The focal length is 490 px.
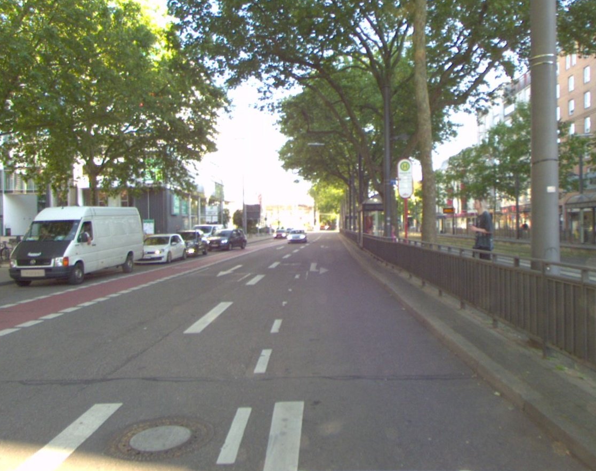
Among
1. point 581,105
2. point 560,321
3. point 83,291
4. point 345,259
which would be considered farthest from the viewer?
point 581,105

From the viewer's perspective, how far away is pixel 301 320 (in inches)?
344

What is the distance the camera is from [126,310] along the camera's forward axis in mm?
10314

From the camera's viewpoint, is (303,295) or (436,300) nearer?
(436,300)

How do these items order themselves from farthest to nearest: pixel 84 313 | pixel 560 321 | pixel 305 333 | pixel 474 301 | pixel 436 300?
pixel 84 313 > pixel 436 300 > pixel 305 333 > pixel 474 301 > pixel 560 321

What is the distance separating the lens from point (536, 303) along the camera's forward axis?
509cm

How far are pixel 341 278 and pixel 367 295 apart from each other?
3.90 m

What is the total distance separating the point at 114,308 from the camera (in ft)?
34.8

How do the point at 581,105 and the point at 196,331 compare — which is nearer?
the point at 196,331

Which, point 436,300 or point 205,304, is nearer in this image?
point 436,300

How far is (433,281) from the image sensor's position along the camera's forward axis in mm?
9507

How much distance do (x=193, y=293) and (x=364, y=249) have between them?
15.2m

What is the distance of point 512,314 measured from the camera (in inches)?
222

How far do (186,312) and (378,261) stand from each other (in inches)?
424

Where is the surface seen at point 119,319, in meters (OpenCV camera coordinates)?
(-3.43, 1.61, 9.30)

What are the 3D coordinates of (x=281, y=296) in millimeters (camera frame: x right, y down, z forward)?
(-419, 1469, 11728)

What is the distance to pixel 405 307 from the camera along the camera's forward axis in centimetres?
909

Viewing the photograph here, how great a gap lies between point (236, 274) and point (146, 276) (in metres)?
3.35

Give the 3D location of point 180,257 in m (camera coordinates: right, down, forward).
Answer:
(-6.18, 1.15, 25.44)

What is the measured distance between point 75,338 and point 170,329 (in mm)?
1490

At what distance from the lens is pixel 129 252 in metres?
18.7

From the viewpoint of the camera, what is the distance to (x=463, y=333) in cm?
667

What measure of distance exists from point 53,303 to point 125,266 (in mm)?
6830
